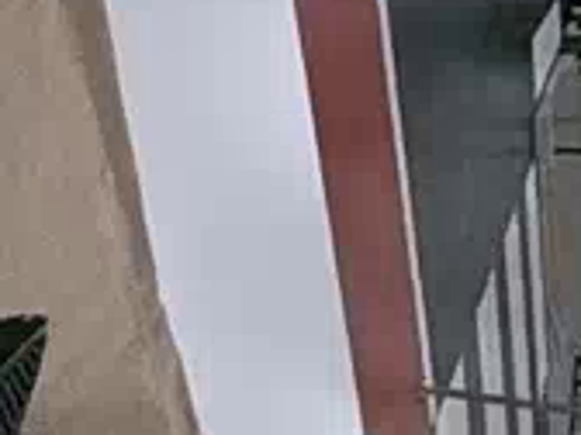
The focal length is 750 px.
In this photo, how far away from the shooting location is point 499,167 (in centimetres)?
510.6

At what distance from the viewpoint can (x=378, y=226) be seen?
304.7 centimetres

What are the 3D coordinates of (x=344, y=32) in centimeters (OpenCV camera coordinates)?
(19.4, -66.7, 264.2)

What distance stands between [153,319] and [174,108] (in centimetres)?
10.7

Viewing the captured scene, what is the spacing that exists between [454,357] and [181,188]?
3943 mm

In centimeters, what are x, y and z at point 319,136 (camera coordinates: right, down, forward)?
(10.1, -27.5, 249.9)

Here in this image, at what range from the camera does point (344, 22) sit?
8.651 ft

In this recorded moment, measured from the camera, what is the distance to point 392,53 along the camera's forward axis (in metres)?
3.149

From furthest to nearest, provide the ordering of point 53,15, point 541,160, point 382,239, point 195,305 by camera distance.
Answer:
point 541,160, point 382,239, point 195,305, point 53,15

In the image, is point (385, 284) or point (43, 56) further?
point (385, 284)

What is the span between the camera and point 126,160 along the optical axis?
31.7 centimetres

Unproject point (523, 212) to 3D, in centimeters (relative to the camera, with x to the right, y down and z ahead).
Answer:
(185.8, -4.3, 587.5)

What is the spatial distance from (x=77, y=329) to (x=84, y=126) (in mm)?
86

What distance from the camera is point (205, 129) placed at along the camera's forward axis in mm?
406

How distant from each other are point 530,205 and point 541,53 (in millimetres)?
1532

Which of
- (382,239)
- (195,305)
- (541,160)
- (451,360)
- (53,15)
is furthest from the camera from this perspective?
(541,160)

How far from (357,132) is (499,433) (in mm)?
3181

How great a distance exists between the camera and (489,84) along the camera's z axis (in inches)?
188.14

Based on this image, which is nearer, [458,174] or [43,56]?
[43,56]

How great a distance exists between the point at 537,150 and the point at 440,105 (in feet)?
9.688

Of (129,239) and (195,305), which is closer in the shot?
(129,239)

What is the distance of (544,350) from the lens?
22.414 ft

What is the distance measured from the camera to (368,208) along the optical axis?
2.961 metres
